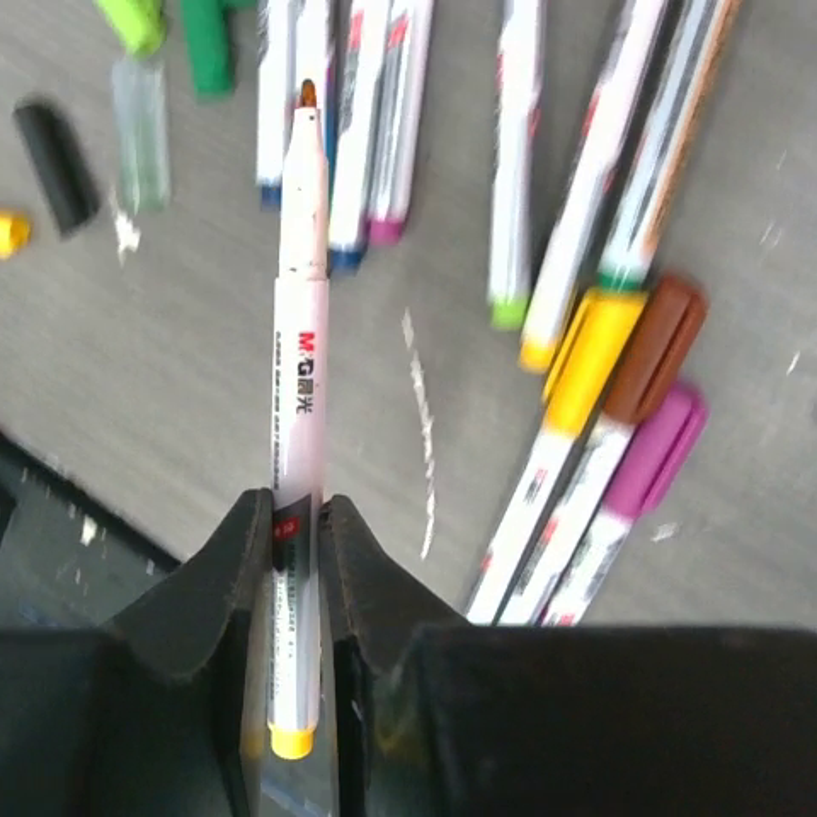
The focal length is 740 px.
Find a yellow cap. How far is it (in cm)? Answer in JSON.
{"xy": [610, 310], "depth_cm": 18.8}
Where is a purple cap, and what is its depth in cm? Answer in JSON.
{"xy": [664, 438], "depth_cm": 19.4}
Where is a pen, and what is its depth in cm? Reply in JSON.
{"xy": [298, 314], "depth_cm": 12.8}
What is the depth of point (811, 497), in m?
0.196
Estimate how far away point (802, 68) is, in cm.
16.6
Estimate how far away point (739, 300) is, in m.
0.186
